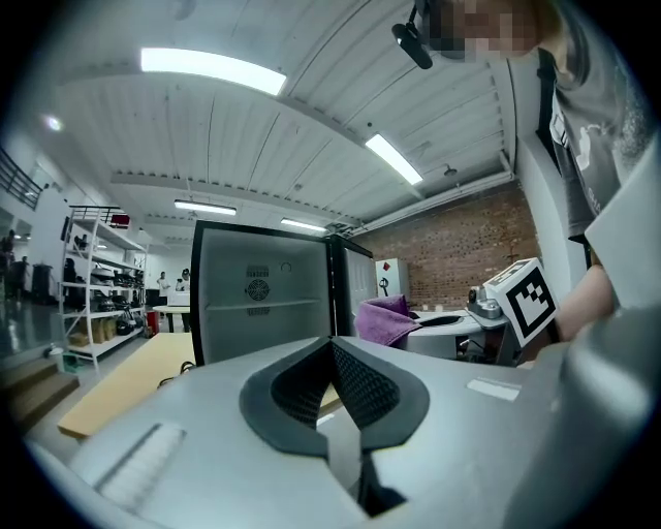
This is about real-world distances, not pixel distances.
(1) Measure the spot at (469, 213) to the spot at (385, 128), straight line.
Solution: 221.2 centimeters.
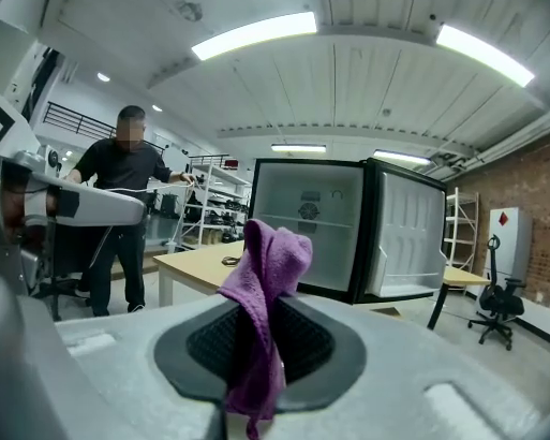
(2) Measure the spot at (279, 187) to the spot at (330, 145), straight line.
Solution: 312.8 centimeters.
